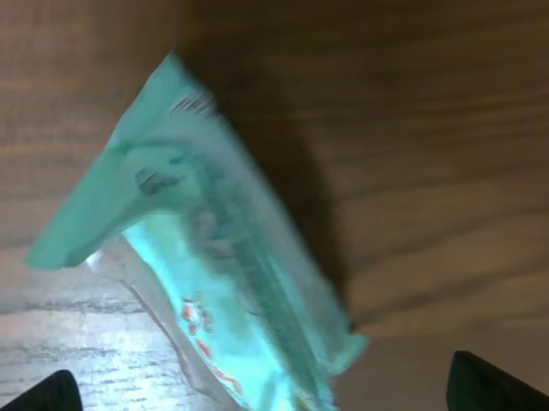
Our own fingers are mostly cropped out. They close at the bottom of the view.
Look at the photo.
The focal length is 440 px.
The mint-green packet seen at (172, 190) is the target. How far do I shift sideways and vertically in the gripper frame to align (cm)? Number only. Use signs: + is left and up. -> 2.5, 2.8
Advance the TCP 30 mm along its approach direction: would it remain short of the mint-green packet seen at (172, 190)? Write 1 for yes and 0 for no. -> 1
